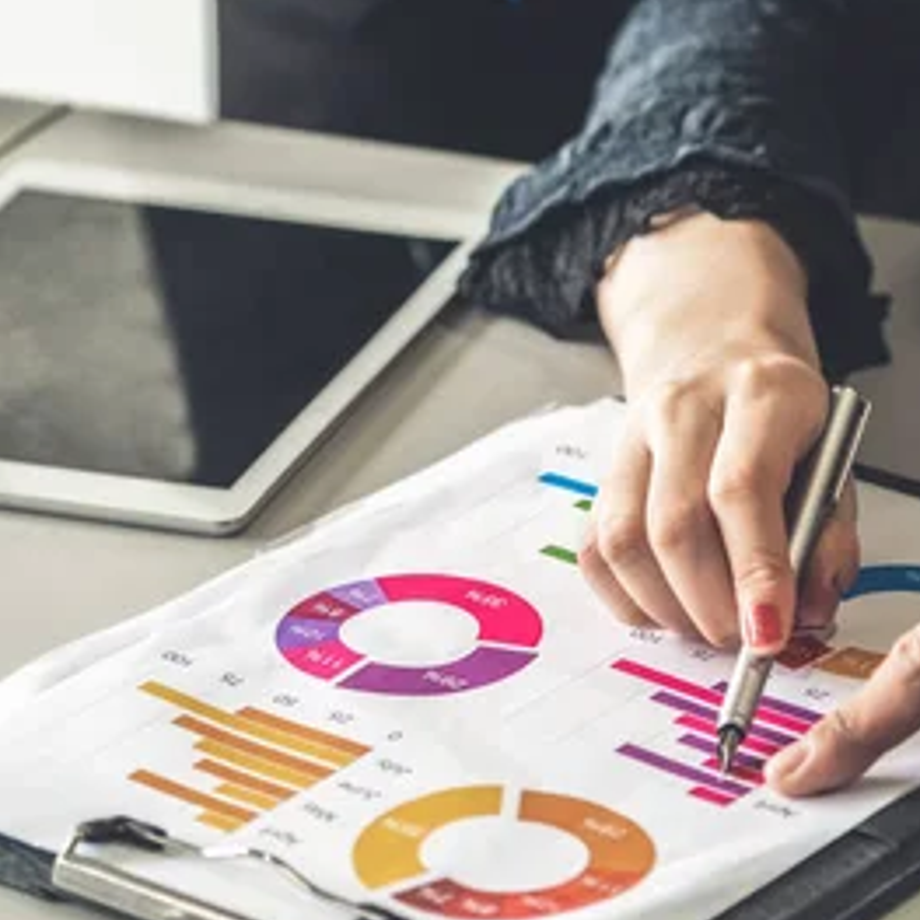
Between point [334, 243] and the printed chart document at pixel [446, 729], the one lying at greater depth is point [334, 243].
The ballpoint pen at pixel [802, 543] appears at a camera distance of 114.9 cm.
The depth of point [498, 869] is 101.5 cm.
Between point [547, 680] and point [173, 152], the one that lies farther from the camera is point [173, 152].
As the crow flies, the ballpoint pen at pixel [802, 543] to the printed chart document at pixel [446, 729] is 13.6 cm.
